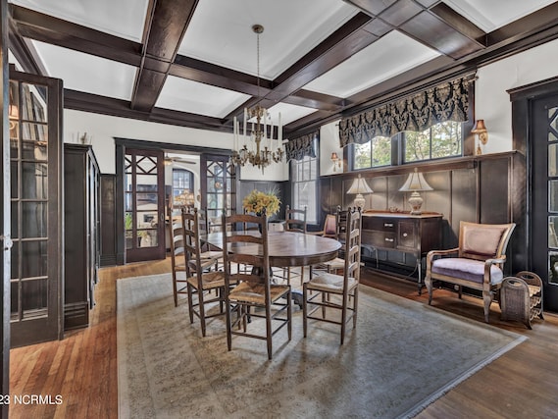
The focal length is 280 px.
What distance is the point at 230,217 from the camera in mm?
2180

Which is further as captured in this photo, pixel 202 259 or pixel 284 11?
pixel 202 259

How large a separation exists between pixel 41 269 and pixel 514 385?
358 centimetres

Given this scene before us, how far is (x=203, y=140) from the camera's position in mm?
6311

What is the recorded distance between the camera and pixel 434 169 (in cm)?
385

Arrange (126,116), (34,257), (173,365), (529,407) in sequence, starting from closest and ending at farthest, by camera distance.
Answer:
1. (529,407)
2. (173,365)
3. (34,257)
4. (126,116)

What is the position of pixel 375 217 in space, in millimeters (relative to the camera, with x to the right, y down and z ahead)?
(1430, 116, 4168)

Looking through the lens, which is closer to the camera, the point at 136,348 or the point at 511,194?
the point at 136,348

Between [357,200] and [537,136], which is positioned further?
[357,200]

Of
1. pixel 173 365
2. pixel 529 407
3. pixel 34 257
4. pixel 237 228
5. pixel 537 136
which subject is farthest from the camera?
pixel 237 228

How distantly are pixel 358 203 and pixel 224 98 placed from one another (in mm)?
2986

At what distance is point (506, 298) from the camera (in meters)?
2.63

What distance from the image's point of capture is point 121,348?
7.56ft

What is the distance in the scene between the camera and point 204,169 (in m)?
6.37

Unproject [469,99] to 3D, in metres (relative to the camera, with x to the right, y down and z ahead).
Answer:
(2.35, -1.35, 3.43)

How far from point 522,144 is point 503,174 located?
346 mm

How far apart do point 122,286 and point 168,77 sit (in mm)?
3061

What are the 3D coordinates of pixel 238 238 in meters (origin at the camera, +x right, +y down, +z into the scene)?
(-0.30, 0.22, 2.19)

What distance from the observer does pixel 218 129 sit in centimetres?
636

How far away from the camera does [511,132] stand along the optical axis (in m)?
3.08

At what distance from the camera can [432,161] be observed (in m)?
3.91

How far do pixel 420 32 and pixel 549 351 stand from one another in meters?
2.98

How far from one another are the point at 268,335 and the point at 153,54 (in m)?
3.17
